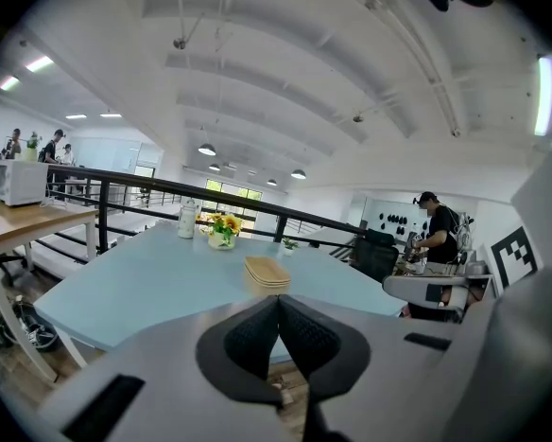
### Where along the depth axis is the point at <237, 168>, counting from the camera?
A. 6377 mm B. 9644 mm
A

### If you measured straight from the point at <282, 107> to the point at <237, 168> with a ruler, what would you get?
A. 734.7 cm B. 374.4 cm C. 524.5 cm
B

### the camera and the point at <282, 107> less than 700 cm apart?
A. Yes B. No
A

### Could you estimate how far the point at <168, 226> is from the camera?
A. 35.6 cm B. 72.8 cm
B

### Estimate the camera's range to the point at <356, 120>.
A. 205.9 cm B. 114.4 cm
A

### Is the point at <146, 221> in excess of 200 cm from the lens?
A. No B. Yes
B

